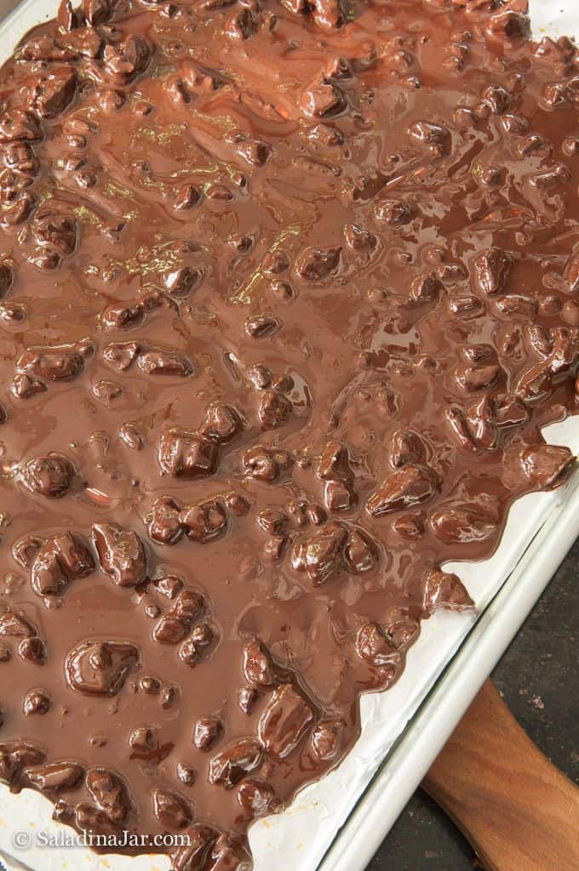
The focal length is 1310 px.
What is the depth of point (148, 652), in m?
0.44
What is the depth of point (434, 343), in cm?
47.9
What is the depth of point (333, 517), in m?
0.46
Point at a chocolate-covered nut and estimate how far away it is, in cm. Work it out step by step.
Location: (284, 721)
Edge pixels: (274, 758), (294, 687)
Apparent size = √((294 - 274)² + (758 - 687)²) = 74 px
True size ≈ 2.4 cm
Distance from the camera = focal length × true size / apparent size = 1310 × 2.4 / 74 = 42.5 cm
